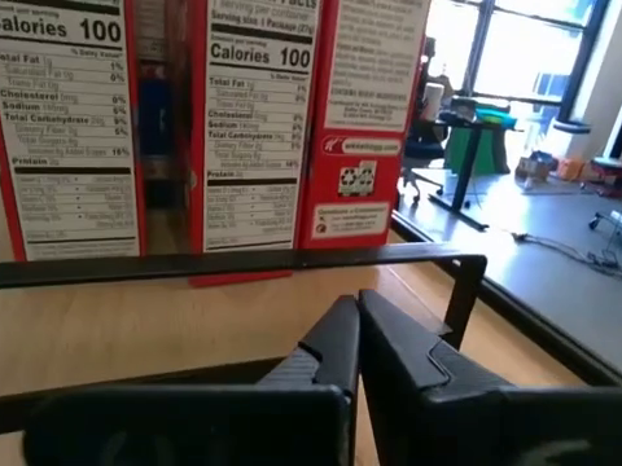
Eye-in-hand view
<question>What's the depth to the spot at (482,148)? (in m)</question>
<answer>3.8</answer>
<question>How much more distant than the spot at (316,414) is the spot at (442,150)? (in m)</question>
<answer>3.8</answer>
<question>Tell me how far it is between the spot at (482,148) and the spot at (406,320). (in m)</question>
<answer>4.1</answer>
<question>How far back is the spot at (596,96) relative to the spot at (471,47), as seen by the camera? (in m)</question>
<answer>0.8</answer>
